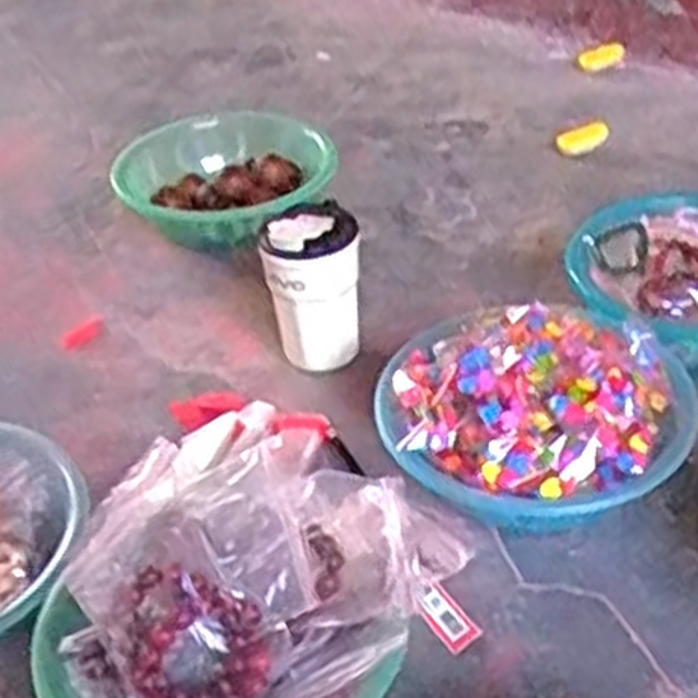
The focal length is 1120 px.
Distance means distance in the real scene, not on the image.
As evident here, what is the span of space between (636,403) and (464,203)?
1.643ft

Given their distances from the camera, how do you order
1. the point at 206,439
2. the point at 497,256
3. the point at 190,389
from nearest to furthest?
1. the point at 206,439
2. the point at 190,389
3. the point at 497,256

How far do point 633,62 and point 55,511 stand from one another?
1.011m

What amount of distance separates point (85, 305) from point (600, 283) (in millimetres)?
524

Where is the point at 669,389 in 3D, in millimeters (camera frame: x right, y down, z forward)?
(246, 31, 852)

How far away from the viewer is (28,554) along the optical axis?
0.810 m

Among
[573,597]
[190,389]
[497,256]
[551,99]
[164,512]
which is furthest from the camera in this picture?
[551,99]

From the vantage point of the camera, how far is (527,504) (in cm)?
79.8

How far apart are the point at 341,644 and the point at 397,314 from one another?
0.463m

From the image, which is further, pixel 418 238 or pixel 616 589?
pixel 418 238

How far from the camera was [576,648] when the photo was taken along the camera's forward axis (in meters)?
0.764

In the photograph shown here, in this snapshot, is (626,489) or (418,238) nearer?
(626,489)

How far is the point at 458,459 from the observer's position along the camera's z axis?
82.6cm

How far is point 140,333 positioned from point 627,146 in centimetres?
62.4

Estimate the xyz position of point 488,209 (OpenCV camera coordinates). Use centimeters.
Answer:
(15.5, -15.4, 125.3)

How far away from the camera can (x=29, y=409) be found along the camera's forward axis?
42.10 inches

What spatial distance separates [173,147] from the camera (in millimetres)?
1307

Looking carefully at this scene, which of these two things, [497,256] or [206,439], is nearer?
[206,439]

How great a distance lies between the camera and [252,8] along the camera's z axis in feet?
6.101

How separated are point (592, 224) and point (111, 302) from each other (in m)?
0.513

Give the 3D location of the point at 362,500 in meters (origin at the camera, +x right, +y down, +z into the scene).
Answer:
(0.009, 0.105, 0.771)

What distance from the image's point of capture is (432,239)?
4.031ft

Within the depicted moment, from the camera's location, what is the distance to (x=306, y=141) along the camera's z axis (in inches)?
49.52
